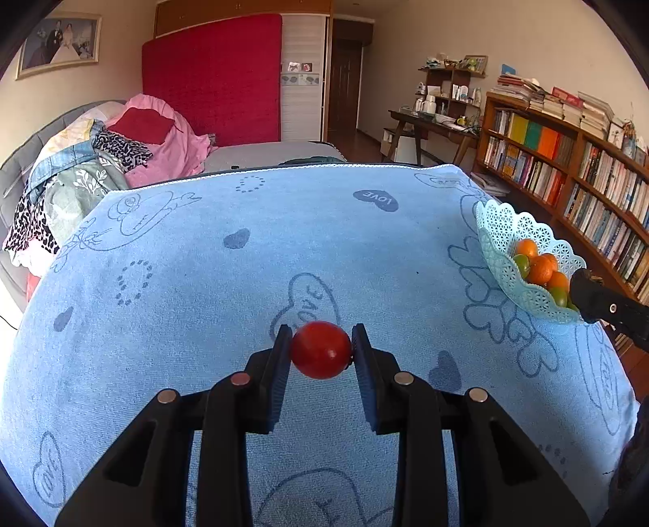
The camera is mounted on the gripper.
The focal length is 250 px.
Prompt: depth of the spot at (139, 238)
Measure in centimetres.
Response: 26.1 centimetres

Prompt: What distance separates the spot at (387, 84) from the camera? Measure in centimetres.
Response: 315.7 centimetres

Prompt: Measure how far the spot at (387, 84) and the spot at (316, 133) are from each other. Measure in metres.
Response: 1.624 metres

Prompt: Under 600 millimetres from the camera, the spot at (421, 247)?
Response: Yes

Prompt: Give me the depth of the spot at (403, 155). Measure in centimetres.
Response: 261.4 centimetres

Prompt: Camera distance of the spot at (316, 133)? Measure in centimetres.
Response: 306.1 centimetres

